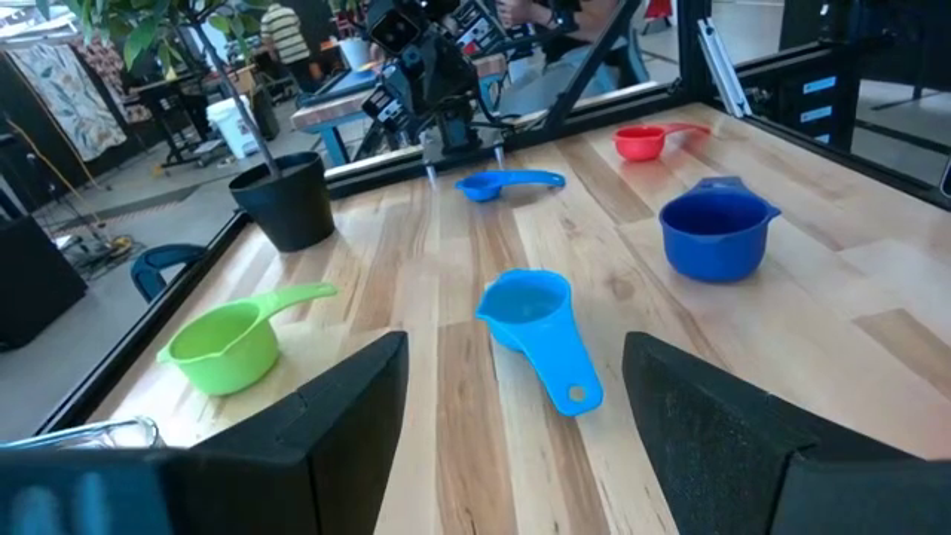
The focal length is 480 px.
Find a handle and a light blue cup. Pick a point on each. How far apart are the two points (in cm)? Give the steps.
Handle: at (283, 297), depth ≈ 41.3 cm
Light blue cup: at (543, 339), depth ≈ 30.9 cm
Offset across the image ≈ 21.0 cm
Depth offset = 41.3 − 30.9 = 10.4 cm
Straight-line distance = √(offset across the image² + depth offset²) = √(21.0² + 10.4²) = 23.4 cm
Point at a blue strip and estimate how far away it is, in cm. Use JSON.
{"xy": [826, 82], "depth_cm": 70.3}
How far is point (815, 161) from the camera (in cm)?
47.8
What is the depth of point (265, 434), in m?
0.06
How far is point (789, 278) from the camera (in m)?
0.34
